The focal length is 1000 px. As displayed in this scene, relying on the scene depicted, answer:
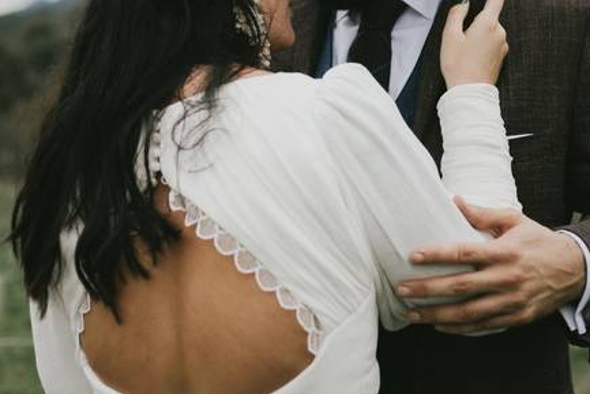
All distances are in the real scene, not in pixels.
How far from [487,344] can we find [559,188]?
0.38 metres

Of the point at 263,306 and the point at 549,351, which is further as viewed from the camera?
the point at 549,351

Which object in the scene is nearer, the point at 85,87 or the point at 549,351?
the point at 85,87

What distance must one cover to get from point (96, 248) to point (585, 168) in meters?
1.15

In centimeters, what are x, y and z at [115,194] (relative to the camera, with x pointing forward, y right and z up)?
(169, -30, 0)

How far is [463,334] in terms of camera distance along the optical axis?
2050mm

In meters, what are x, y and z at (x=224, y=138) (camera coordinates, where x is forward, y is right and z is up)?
(1.67, -0.12, 0.10)

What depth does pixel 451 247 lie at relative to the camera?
1693mm

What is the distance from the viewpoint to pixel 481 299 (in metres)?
1.81

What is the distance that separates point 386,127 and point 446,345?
753mm

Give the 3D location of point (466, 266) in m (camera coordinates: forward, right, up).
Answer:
(1.74, 0.29, -0.12)

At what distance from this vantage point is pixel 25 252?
6.17 feet

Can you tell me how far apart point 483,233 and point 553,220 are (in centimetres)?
56

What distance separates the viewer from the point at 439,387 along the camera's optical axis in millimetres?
2236

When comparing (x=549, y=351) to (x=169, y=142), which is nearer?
(x=169, y=142)

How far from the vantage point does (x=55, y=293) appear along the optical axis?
1913 millimetres

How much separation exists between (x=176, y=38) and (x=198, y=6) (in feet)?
0.27

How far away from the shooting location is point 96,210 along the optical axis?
66.6 inches

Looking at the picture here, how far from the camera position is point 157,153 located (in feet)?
5.58

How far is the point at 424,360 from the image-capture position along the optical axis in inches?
88.3

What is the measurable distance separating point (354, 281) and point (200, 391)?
330mm
